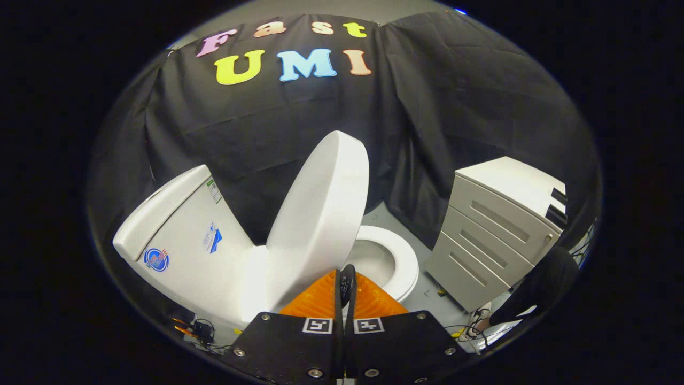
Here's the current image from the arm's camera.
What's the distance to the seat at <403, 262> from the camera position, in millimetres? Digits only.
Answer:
396
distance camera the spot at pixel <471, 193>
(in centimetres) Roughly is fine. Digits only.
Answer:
40
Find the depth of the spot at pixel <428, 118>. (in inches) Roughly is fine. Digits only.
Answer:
34
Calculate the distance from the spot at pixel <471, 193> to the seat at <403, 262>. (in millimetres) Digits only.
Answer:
285
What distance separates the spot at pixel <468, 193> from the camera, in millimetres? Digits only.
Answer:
406
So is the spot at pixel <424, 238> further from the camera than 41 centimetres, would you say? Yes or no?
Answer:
Yes.
